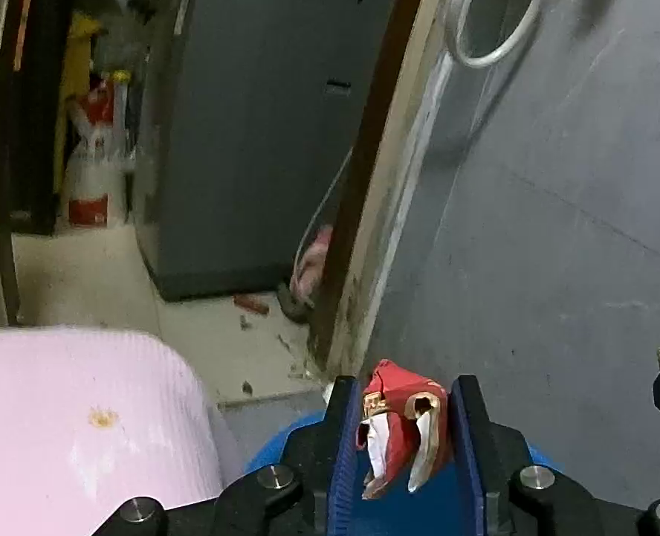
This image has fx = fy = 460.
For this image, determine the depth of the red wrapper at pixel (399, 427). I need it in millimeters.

117 millimeters or so.

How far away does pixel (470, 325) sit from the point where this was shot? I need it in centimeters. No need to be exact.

The depth is 81 centimeters.

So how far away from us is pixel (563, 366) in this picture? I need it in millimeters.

Roughly 623 millimeters from the viewpoint.

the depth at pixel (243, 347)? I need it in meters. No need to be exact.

1.06 meters, roughly.

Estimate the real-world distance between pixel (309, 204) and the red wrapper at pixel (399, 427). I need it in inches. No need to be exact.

About 43 inches, straight-line.

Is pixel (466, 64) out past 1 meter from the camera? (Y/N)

N

